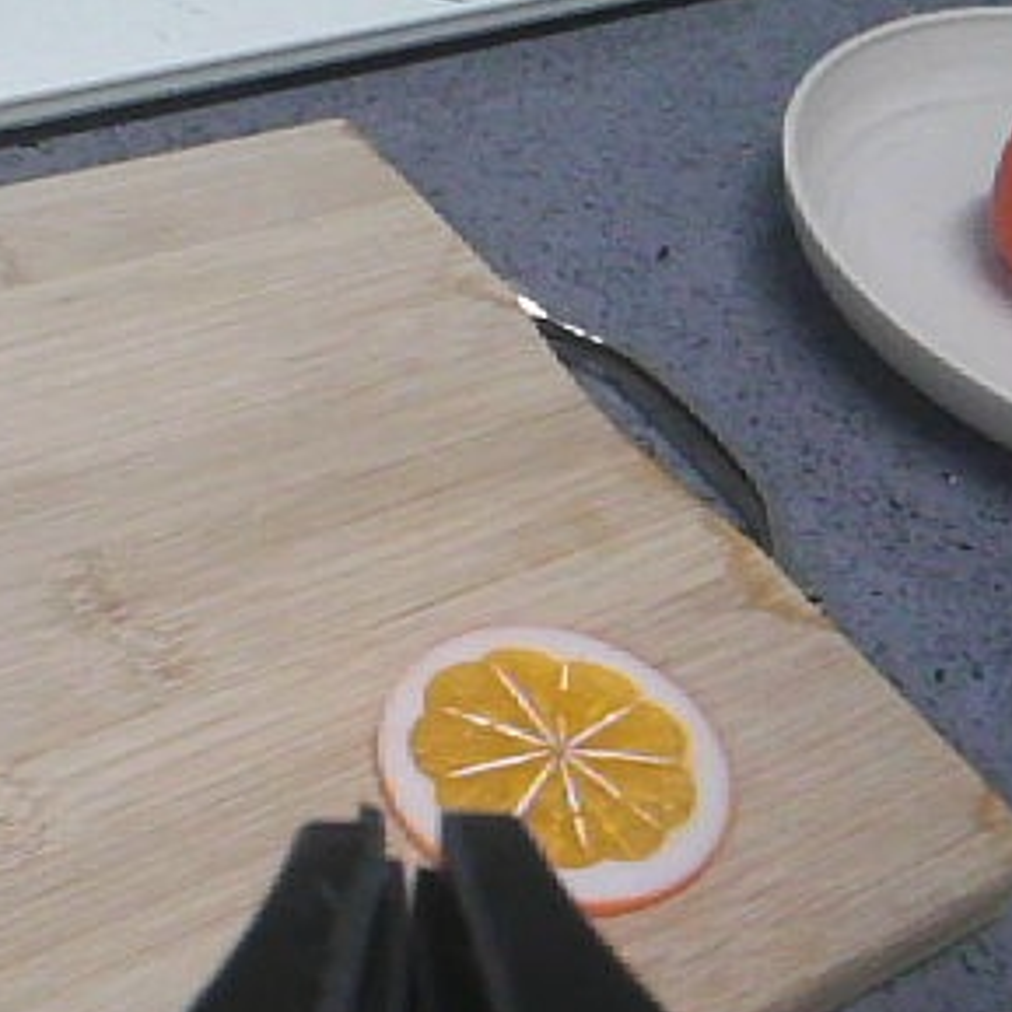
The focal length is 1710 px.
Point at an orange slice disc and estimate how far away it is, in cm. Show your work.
Pixel: (551, 730)
Edges: (386, 704), (727, 820)
Size in the image = √((727 − 386)² + (820 − 704)²) = 360 px
True size ≈ 5.9 cm
Depth = focal length × true size / size in the image = 1710 × 5.9 / 360 = 28.0 cm
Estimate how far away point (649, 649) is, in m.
0.309
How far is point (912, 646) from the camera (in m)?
0.340
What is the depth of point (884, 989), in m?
0.282
